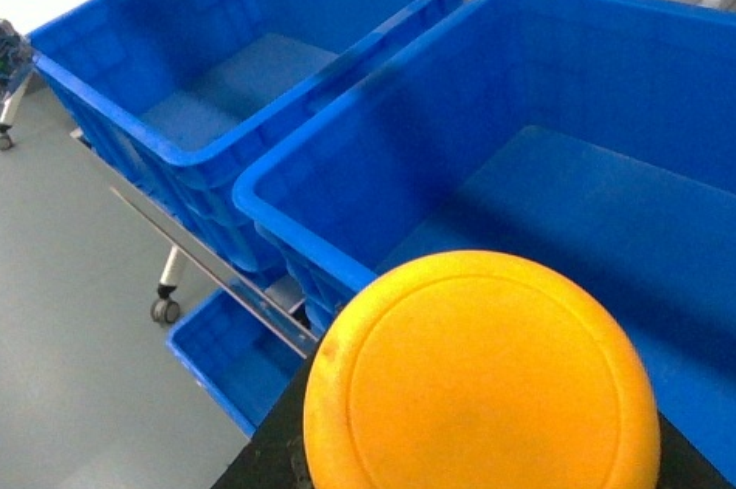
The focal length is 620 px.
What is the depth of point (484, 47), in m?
0.541
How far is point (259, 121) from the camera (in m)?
0.470
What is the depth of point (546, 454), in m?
0.063
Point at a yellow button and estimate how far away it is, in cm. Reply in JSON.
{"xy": [484, 406], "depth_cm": 6.5}
